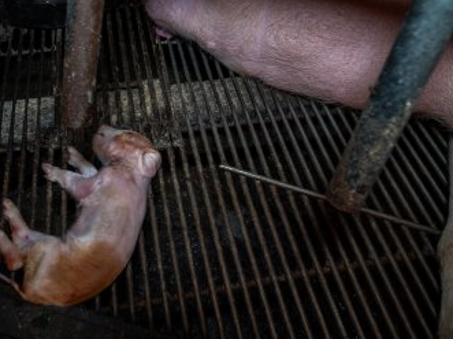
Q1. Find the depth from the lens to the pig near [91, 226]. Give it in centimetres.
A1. That's 55.9 cm.

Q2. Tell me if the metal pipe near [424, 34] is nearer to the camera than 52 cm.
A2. yes

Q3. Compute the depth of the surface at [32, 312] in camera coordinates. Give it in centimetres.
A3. Approximately 54.5 cm.

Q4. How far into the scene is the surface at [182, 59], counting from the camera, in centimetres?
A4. Depth: 83.6 cm.

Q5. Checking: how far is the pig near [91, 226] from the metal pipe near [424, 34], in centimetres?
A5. I'd say 37.7 cm.

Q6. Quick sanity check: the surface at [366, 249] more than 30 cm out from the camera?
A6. yes

